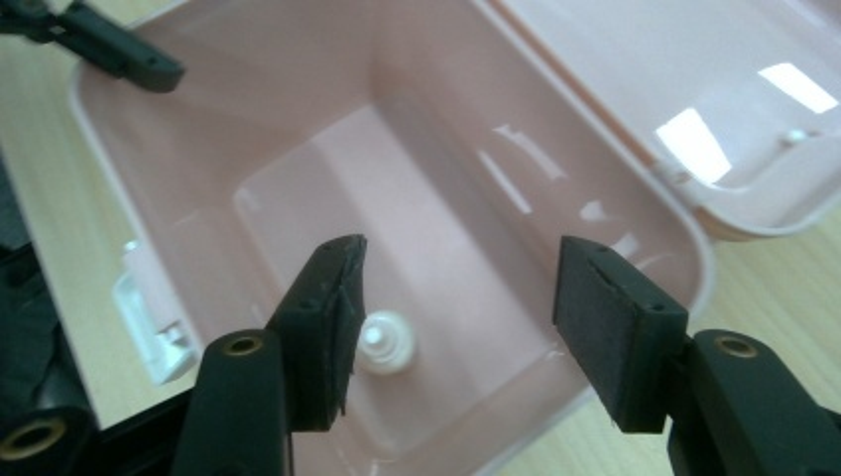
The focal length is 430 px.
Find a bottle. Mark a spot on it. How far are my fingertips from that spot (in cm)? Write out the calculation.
Where the fingertips would meet: at (453, 271), depth ≈ 11.2 cm
Bottle: at (387, 344), depth ≈ 20.5 cm
Ahead = object depth − fingertip depth = 20.5 − 11.2 = 9.3 cm
Right of the fingertips ≈ -2.4 cm
Down from the fingertips ≈ 4.1 cm
Distance = √(ahead² + right² + down²) = √(9.3² + (-2.4)² + 4.1²) = 10.4 cm
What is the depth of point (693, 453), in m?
0.07
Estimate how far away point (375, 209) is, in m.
0.28
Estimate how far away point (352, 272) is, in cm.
8.7
